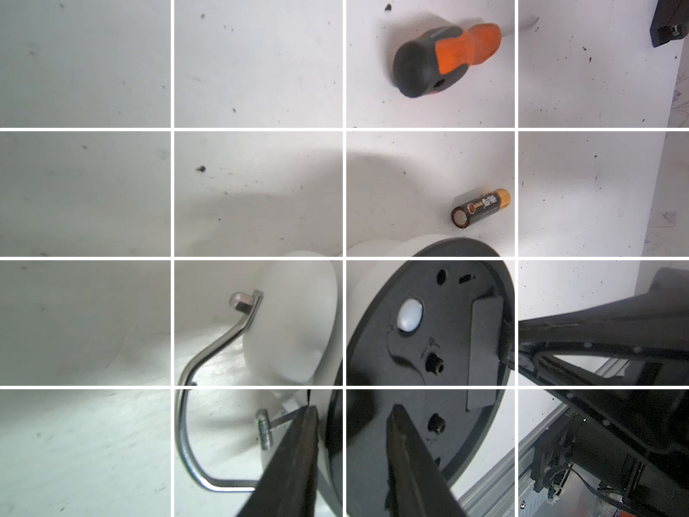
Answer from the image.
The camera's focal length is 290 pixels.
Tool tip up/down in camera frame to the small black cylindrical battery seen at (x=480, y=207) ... up
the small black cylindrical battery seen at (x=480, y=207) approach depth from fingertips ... 0.120 metres
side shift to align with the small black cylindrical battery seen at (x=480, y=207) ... right 0.083 metres
